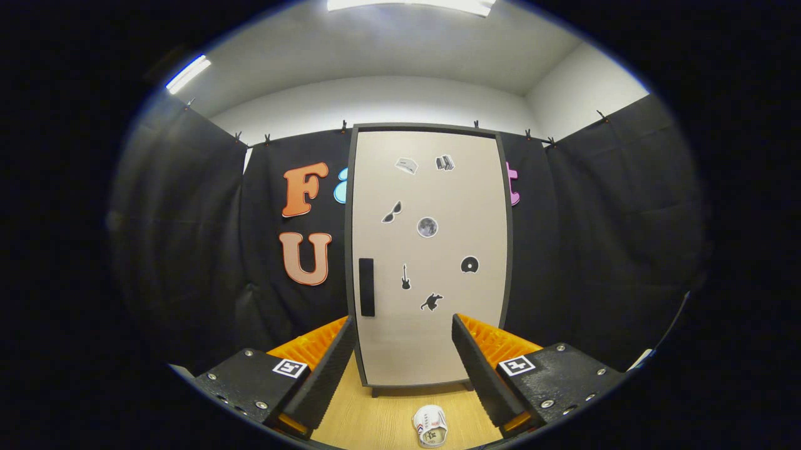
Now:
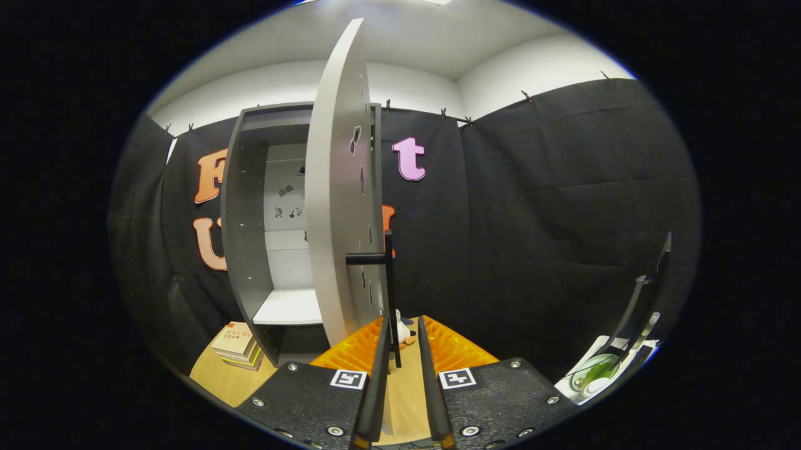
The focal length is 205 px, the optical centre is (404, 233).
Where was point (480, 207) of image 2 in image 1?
[570, 232]
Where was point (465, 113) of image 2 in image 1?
[545, 133]
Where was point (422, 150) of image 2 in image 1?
[515, 174]
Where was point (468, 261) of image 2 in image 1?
[557, 286]
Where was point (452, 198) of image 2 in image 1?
[546, 223]
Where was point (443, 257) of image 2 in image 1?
[536, 283]
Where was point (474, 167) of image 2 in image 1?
[563, 190]
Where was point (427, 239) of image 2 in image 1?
[523, 265]
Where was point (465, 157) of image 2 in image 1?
[554, 180]
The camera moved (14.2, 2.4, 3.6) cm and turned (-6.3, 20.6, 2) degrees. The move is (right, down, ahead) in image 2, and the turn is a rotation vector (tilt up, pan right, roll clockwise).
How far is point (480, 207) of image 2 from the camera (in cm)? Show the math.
Match in image 1: (570, 232)
Lens distortion: too large to triangulate
Depth by eye: about 118.2 cm
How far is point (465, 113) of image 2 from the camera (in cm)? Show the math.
Match in image 1: (545, 133)
Lens distortion: too large to triangulate
Depth by eye: about 133.8 cm
